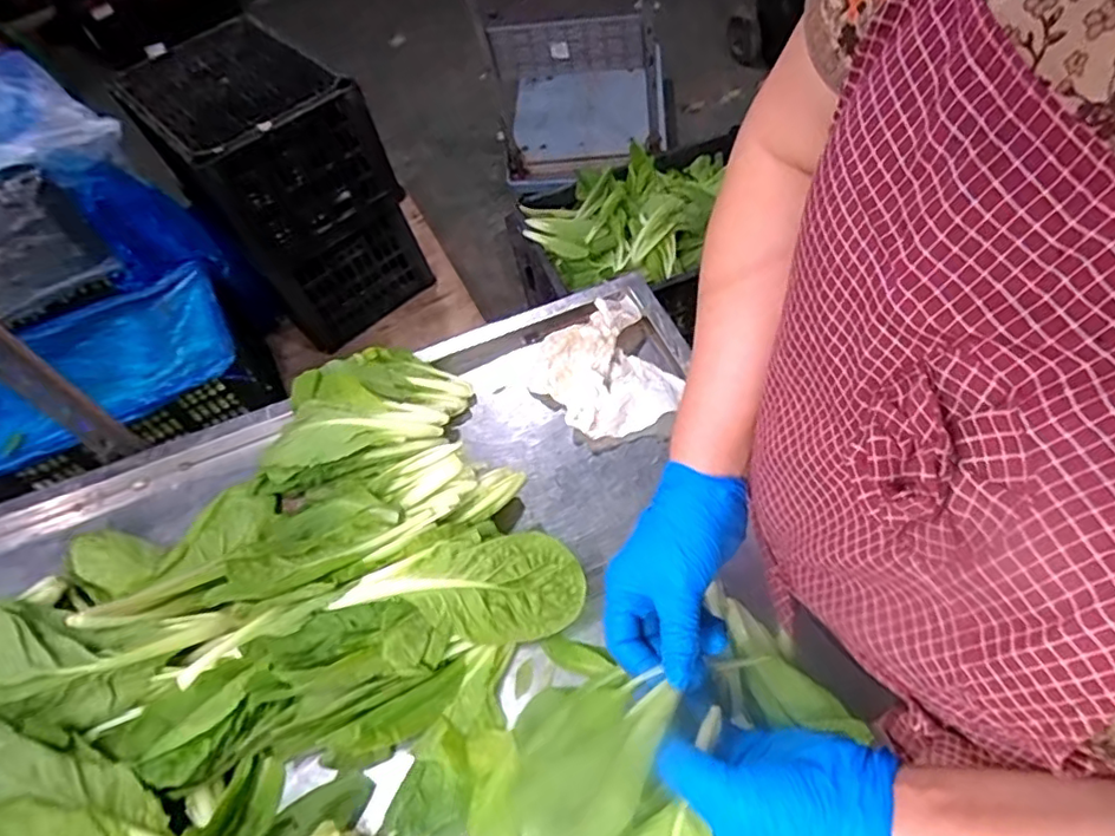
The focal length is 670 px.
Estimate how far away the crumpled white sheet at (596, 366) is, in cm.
66.2
